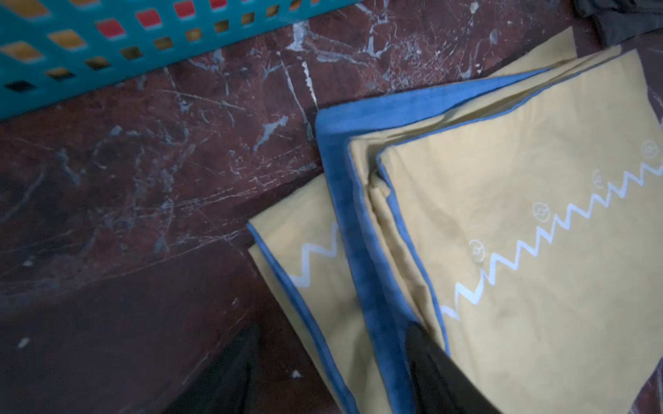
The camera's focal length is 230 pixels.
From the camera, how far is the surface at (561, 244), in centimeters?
13.6
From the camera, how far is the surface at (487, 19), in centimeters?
15.0
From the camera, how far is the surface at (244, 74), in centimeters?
10.8
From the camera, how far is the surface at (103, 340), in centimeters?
8.6
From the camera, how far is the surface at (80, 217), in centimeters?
8.8
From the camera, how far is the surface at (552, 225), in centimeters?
13.5
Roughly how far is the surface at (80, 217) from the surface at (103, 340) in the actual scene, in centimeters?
4.4
